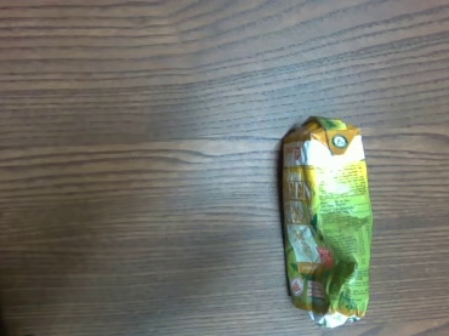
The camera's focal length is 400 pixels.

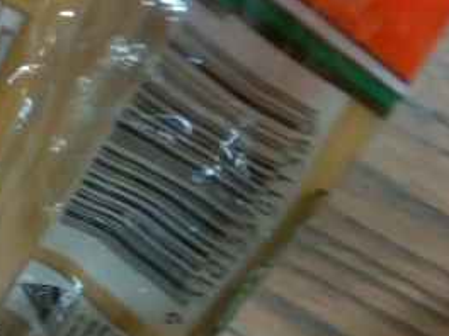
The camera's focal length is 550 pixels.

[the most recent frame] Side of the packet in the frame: left.
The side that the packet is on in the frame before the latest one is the right.
